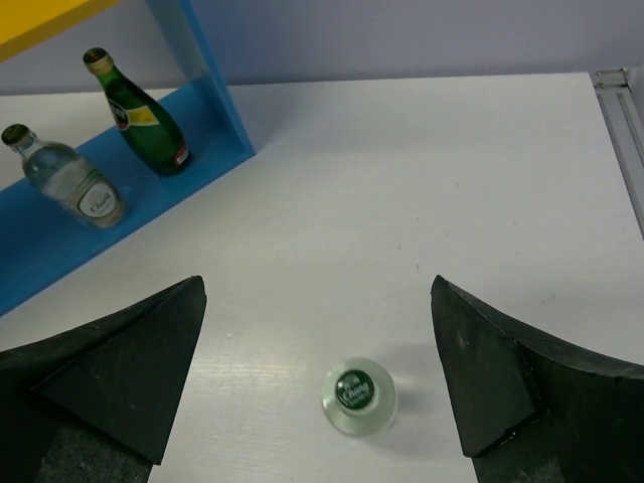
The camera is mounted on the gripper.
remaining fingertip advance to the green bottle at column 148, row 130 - 33.8 centimeters
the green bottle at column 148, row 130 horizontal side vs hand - left
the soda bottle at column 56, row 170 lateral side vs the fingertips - left
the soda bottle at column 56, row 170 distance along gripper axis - 26.0 centimeters
